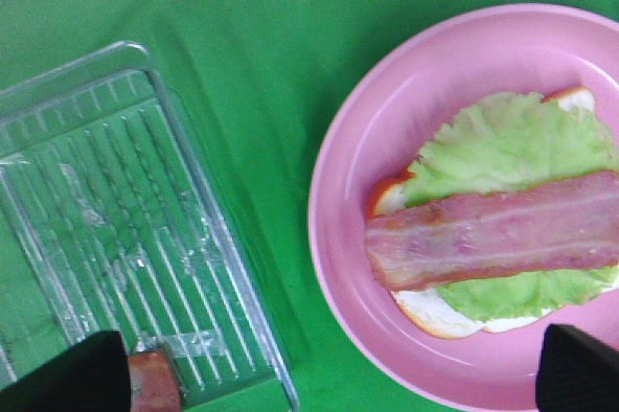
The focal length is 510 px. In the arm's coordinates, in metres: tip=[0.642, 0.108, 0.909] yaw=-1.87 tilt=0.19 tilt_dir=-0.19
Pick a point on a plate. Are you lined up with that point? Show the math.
Plate: at (526, 47)
Spot straight below the gripper: (332, 236)
Gap right in the image ≈ 0.095 m
Gap up in the image ≈ 0.098 m
Image right, in the arm's axes = (cos(yaw), sin(yaw)) = (cos(-1.87), sin(-1.87)) = (-0.295, -0.956)
Image up, in the arm's axes = (-sin(yaw), cos(yaw)) = (0.956, -0.295)
Move = gap right × image right + gap up × image up = 0.095 × (-0.295, -0.956) + 0.098 × (0.956, -0.295) = (0.066, -0.120) m
New position = tip + move = (0.642, 0.108) + (0.066, -0.120) = (0.708, -0.012) m
Distance to move = √(0.066² + (-0.120)²) = 0.137 m
Lined up (within 0.02 m)? 0.137 ≥ 0.02, so no
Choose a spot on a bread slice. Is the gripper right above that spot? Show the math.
Bread slice: at (423, 307)
Spot straight below the gripper: (332, 236)
Gap right in the image ≈ 0.049 m
Gap up in the image ≈ -0.038 m
Image right, in the arm's axes = (cos(yaw), sin(yaw)) = (cos(-1.87), sin(-1.87)) = (-0.295, -0.956)
Image up, in the arm's axes = (-sin(yaw), cos(yaw)) = (0.956, -0.295)
Move = gap right × image right + gap up × image up = 0.049 × (-0.295, -0.956) + (-0.038) × (0.956, -0.295) = (-0.051, -0.036) m
New position = tip + move = (0.642, 0.108) + (-0.051, -0.036) = (0.591, 0.072) m
Distance to move = √((-0.051)² + (-0.036)²) = 0.062 m
Lined up (within 0.02 m)? 0.062 ≥ 0.02, so no
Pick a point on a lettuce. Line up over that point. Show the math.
Lettuce: at (512, 141)
Spot straight below the gripper: (332, 236)
Gap right in the image ≈ 0.089 m
Gap up in the image ≈ 0.051 m
Image right, in the arm's axes = (cos(yaw), sin(yaw)) = (cos(-1.87), sin(-1.87)) = (-0.295, -0.956)
Image up, in the arm's axes = (-sin(yaw), cos(yaw)) = (0.956, -0.295)
Move = gap right × image right + gap up × image up = 0.089 × (-0.295, -0.956) + 0.051 × (0.956, -0.295) = (0.023, -0.100) m
New position = tip + move = (0.642, 0.108) + (0.023, -0.100) = (0.665, 0.008) m
Distance to move = √(0.023² + (-0.100)²) = 0.103 m
Lined up already (within 0.02 m)? 0.103 ≥ 0.02, so no
